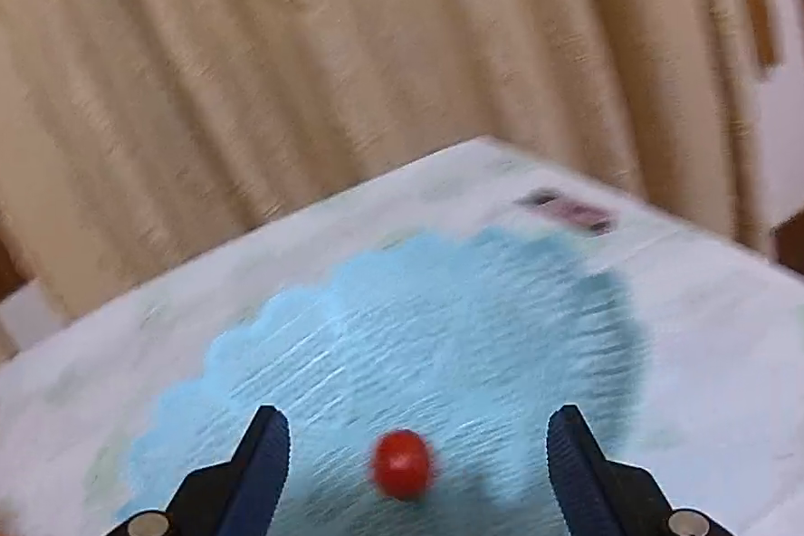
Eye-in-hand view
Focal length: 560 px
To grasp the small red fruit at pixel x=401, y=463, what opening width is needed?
2.3 centimeters

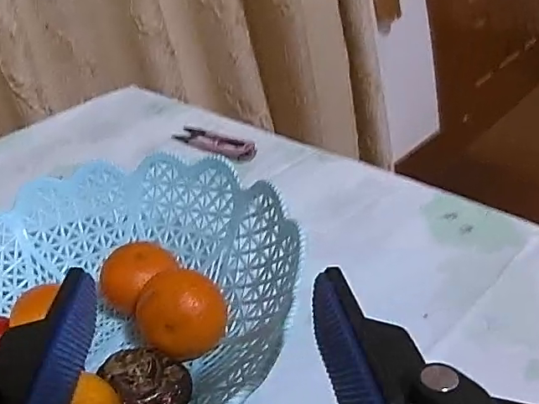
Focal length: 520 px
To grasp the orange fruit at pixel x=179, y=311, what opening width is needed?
3.8 centimeters

